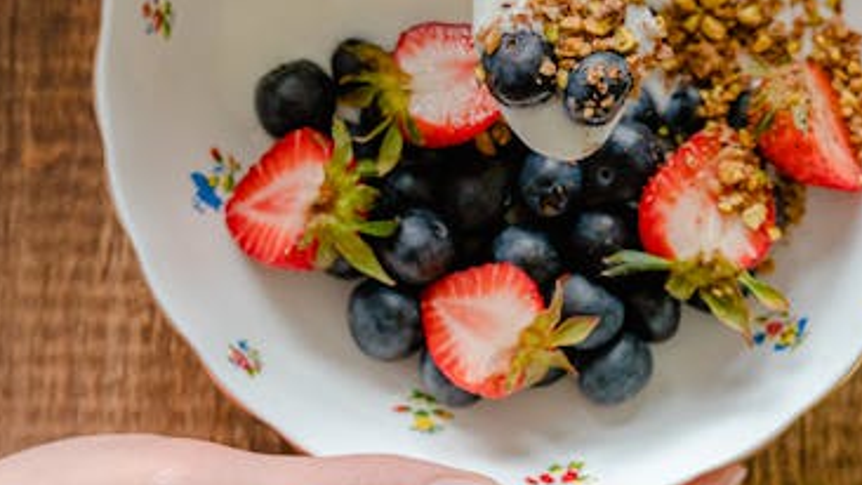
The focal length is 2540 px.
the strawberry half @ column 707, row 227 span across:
3.6cm
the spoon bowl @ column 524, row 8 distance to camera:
54.6cm
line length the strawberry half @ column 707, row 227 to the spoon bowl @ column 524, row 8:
6.4cm
